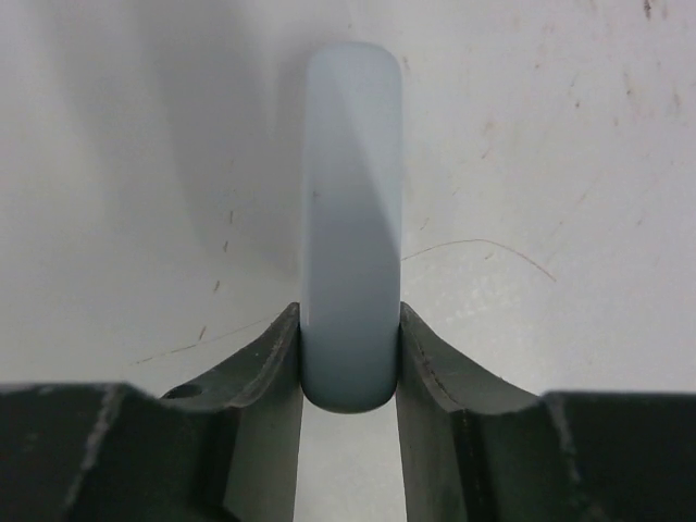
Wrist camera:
i need the depth for the point at (x=111, y=296)
[millimetres] Number only.

162

How far from the camera would you say the point at (x=421, y=392) is? [millimetres] Number only.

84

If I'm looking through this camera, how far away is the point at (x=415, y=237)? [millimetres] Number only.

167

Need depth of the point at (x=257, y=295) from the camera. [millimetres] Number only.

165

Compute the depth of the point at (x=104, y=237) in camera coordinates. [millimetres] Number only.

159

In three-dimensional space, how far apart are the point at (x=383, y=243) and the point at (x=198, y=129)? [millimetres] Number only.

88

The point at (x=104, y=237) to the point at (x=415, y=237), how far? [millimetres] Number only.

119

